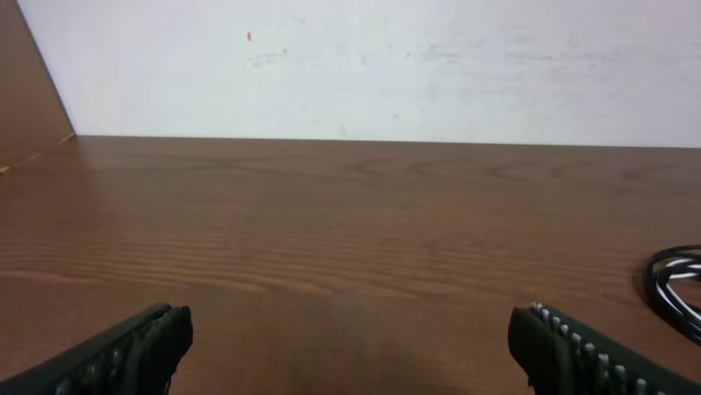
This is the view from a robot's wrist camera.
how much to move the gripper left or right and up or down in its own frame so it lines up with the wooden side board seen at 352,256 left 0.1 cm / down 14.0 cm
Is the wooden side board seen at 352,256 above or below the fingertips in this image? above
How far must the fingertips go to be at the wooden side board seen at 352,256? 26.8 cm
